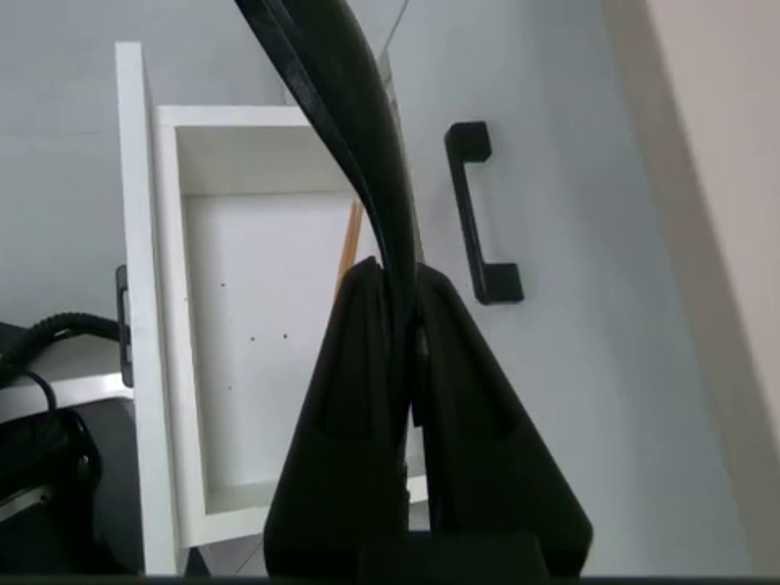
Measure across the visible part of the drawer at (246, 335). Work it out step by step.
Real size ≈ 32.3 cm
Endpoints: (235, 107), (257, 532)
Size in the image = √((257 - 235)² + (532 - 107)²) = 426 px
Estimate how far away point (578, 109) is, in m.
0.22
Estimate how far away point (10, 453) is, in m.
0.59
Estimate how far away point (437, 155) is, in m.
0.35
